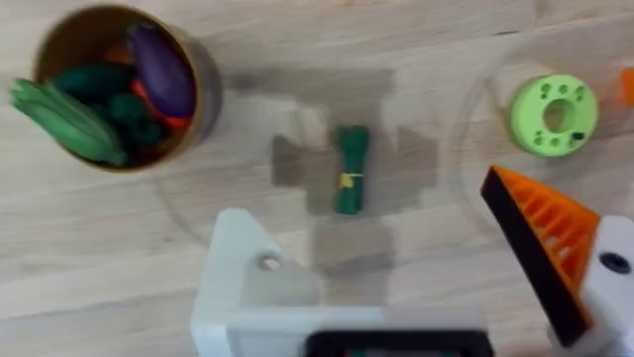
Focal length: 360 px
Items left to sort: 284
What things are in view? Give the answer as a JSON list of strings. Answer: ["round container", "purple eggplant-like item", "green vegetable-like items", "red item", "dark green bundle with a yellow tie", "light green ring-shaped object", "orange and black gripper finger", "white gripper part", "light wood-look surface"]
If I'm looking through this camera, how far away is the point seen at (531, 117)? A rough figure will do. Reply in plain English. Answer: 40 centimetres from the camera.
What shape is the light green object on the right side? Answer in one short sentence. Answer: It is a round ring with a hole in the middle.
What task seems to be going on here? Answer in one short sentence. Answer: The gripper seems to be collecting vegetable-like items into a round container.
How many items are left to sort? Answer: 284 items
